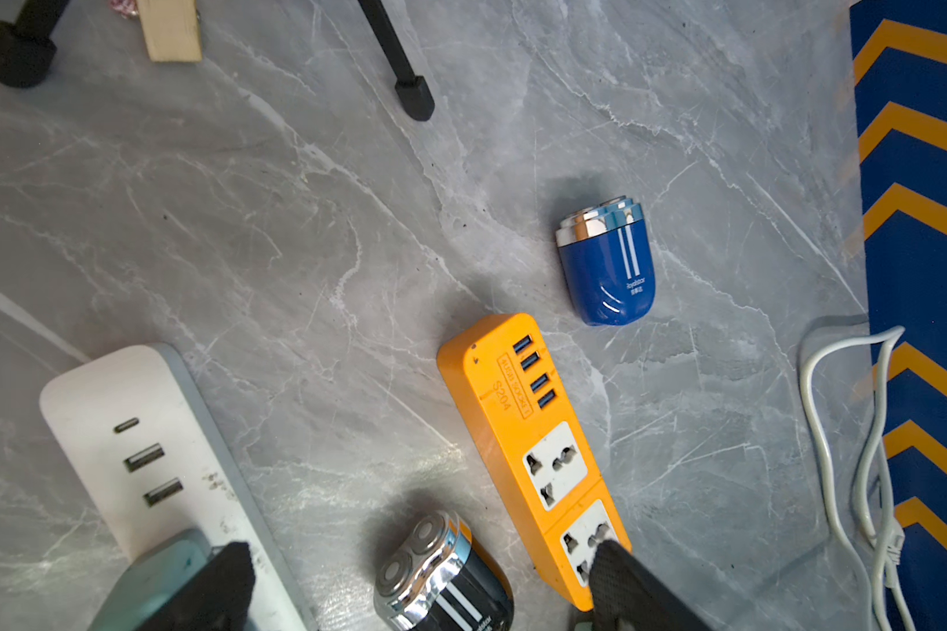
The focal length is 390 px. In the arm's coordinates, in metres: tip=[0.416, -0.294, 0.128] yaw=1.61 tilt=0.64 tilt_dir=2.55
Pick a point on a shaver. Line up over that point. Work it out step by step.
Shaver: pixel (443, 600)
Going straight down, the gripper lands at: (337, 455)
Offset right in the picture ≈ 0.044 m
Offset up in the picture ≈ -0.061 m
Picture right, in the arm's axes = (cos(yaw), sin(yaw)) = (cos(1.61), sin(1.61)) = (-0.039, 0.999)
Picture up, in the arm's axes = (-sin(yaw), cos(yaw)) = (-0.999, -0.039)
Move = offset right × picture right + offset up × picture up = 0.044 × (-0.039, 0.999) + (-0.061) × (-0.999, -0.039) = (0.059, 0.046) m
Target = tip + move = (0.416, -0.294) + (0.059, 0.046) = (0.475, -0.248) m
Length of the move = √(0.059² + 0.046²) = 0.075 m
Lined up before moving (within 0.02 m)? 0.075 ≥ 0.02, so no
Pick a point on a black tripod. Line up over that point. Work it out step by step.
Black tripod: pixel (18, 51)
Going straight down, the gripper lands at: (337, 455)
Offset right in the picture ≈ -0.116 m
Offset up in the picture ≈ 0.149 m
Picture right, in the arm's axes = (cos(yaw), sin(yaw)) = (cos(1.61), sin(1.61)) = (-0.039, 0.999)
Picture up, in the arm's axes = (-sin(yaw), cos(yaw)) = (-0.999, -0.039)
Move = offset right × picture right + offset up × picture up = -0.116 × (-0.039, 0.999) + 0.149 × (-0.999, -0.039) = (-0.144, -0.122) m
Target = tip + move = (0.416, -0.294) + (-0.144, -0.122) = (0.272, -0.416) m
Length of the move = √((-0.144)² + (-0.122)²) = 0.189 m
Lined up before moving (within 0.02 m)? 0.189 ≥ 0.02, so no
